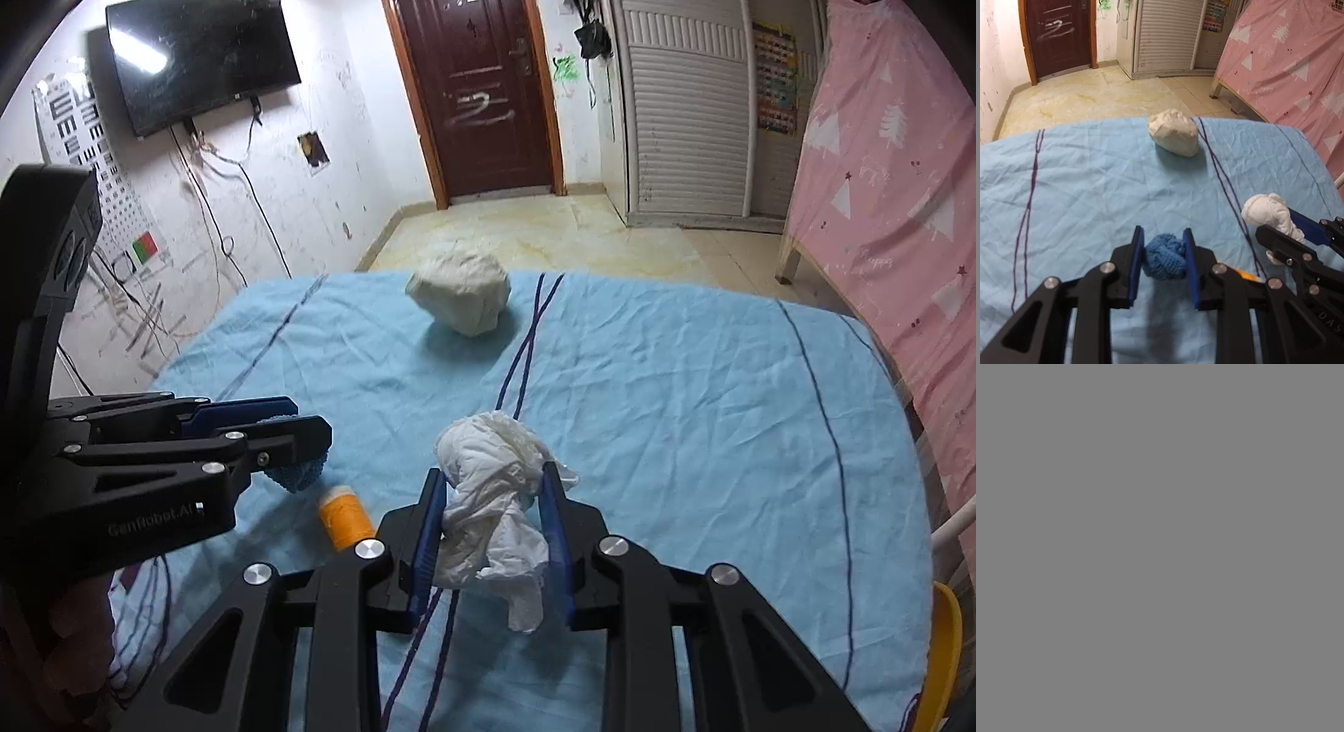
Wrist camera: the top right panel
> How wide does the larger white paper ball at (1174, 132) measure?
approximately 5.7 centimetres
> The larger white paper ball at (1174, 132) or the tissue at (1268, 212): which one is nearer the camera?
the tissue
